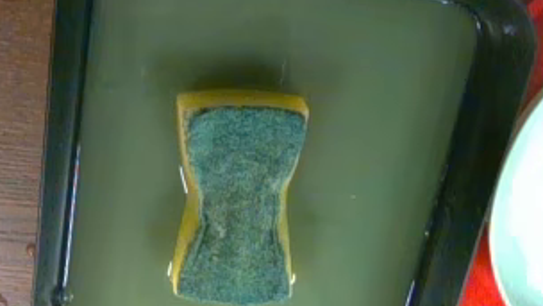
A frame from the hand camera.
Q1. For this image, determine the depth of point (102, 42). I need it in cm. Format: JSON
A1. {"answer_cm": 25.0}

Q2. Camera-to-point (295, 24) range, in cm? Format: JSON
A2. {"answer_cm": 25.8}

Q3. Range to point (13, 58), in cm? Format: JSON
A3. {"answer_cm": 25.2}

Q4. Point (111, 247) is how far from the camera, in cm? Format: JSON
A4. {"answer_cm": 28.0}

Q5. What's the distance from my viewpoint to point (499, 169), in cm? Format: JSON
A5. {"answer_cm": 25.1}

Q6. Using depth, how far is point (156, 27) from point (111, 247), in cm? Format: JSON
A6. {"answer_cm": 10.8}

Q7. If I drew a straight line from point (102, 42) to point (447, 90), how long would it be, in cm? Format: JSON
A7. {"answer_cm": 15.9}

